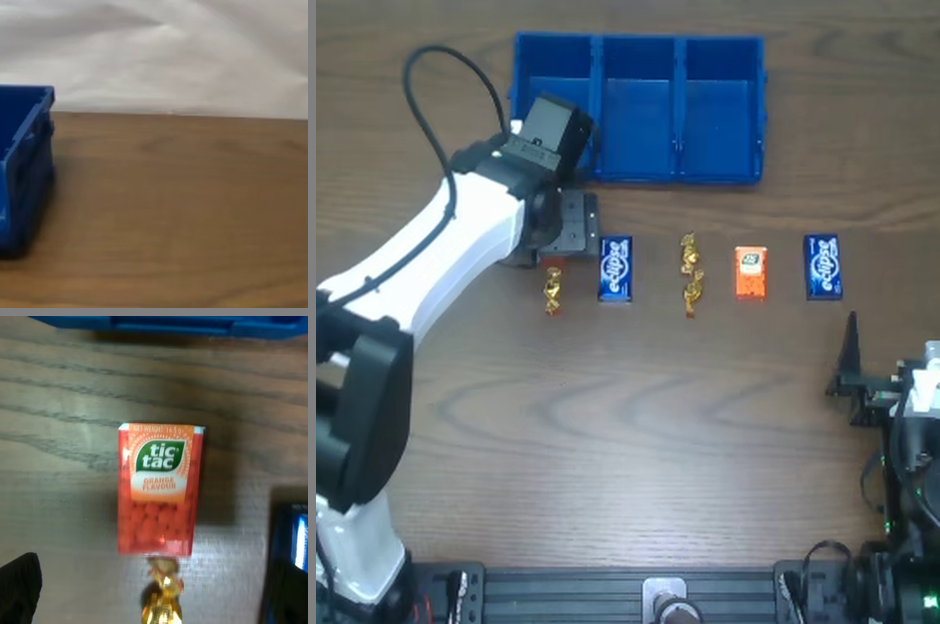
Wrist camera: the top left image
the point at (x=32, y=151)/the point at (x=247, y=29) farther from lens: the point at (x=247, y=29)
the point at (x=79, y=170)/the point at (x=256, y=277) farther from lens: the point at (x=79, y=170)
the point at (x=219, y=232)/the point at (x=179, y=23) farther from lens: the point at (x=179, y=23)
the point at (x=228, y=136) z distance from camera: 59 centimeters
the point at (x=256, y=277) ↔ the point at (x=32, y=151) distance: 20 centimeters
